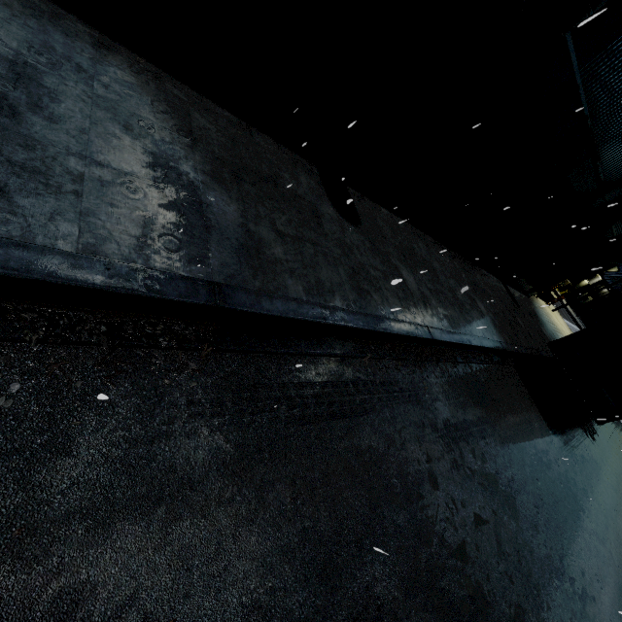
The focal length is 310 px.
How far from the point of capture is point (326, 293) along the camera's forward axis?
4906 millimetres

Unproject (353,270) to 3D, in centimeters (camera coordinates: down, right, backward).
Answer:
(-77, 80, -591)

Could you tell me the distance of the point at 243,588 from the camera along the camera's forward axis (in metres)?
2.48

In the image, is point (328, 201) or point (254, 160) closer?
point (254, 160)

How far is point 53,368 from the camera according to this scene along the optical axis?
7.83 feet

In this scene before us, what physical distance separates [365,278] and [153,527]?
4.95 metres

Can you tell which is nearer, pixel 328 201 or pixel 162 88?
pixel 162 88

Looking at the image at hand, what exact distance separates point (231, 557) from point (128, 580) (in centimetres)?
76

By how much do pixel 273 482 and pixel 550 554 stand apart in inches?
255

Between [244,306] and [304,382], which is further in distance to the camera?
[304,382]

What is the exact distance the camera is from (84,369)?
251cm

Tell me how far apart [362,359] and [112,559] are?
12.7 feet

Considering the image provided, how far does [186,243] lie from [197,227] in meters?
0.35

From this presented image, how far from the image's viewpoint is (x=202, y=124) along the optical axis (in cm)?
500

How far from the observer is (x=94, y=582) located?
1.98 metres

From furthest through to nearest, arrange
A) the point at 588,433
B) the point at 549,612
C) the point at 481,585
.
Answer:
the point at 588,433
the point at 549,612
the point at 481,585

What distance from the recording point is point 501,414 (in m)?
7.93

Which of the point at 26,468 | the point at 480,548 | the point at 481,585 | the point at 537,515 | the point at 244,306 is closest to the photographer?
the point at 26,468

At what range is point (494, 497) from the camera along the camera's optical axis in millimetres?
5668

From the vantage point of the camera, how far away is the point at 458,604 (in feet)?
12.6

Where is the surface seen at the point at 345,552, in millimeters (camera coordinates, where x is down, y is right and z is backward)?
(2490, 356, -3207)

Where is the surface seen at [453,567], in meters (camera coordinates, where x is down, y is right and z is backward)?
(3.38, 1.88, -4.11)

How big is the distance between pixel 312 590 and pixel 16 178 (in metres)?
4.45
